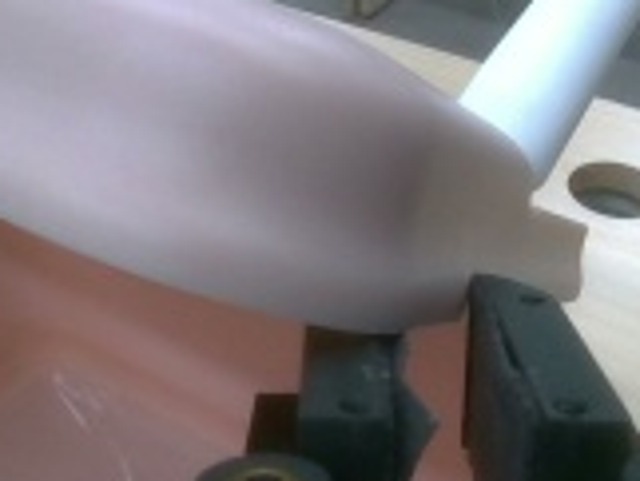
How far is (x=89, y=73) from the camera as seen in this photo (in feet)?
0.292

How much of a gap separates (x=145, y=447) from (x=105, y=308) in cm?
5.7

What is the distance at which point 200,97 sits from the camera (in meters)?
0.085

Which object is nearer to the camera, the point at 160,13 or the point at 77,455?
the point at 160,13

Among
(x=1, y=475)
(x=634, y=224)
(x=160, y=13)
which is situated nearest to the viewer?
(x=160, y=13)

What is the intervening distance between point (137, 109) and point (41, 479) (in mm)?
271

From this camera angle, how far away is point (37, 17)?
9.1cm

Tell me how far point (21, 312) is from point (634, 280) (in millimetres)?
273

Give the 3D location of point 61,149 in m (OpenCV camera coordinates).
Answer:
(-0.027, -0.009, 0.091)

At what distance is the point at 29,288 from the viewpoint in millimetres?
339

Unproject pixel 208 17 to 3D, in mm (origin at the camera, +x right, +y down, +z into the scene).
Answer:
(-11, -22, 86)

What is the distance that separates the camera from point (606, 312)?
15.29 inches

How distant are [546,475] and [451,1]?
1949 millimetres

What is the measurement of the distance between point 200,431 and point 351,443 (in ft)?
0.892

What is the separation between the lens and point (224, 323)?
323mm

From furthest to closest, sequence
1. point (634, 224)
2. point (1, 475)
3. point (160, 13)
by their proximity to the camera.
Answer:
point (634, 224), point (1, 475), point (160, 13)

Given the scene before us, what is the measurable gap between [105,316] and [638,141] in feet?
1.032

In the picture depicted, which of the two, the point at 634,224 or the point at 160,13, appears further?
the point at 634,224

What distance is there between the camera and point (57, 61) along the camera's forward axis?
0.298 feet

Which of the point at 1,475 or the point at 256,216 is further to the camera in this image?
the point at 1,475

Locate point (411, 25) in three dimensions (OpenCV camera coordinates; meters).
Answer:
(0.193, -0.446, 1.825)

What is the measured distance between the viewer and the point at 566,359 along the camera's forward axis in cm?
8.1

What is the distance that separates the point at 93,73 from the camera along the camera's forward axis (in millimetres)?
89
